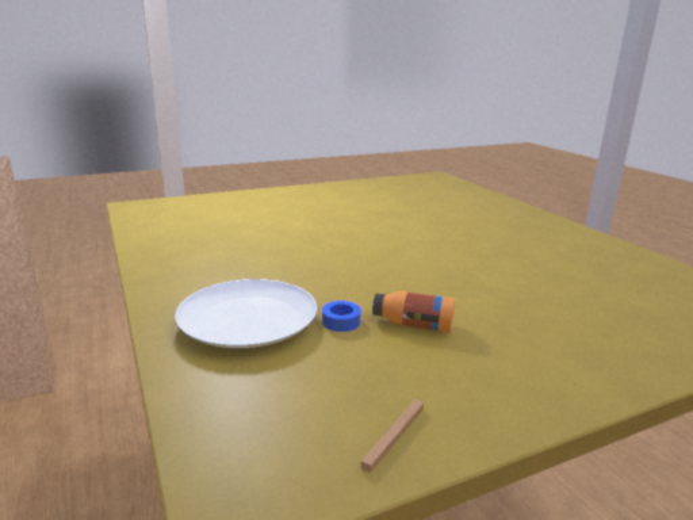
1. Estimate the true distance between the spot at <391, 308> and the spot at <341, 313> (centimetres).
7.5 cm
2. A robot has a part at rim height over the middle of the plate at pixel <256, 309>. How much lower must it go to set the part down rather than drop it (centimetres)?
1.7 cm
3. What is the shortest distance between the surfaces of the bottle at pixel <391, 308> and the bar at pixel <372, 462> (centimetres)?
14.8 cm
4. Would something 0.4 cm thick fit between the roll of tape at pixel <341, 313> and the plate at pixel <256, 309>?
yes
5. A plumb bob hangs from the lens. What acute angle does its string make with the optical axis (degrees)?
67 degrees
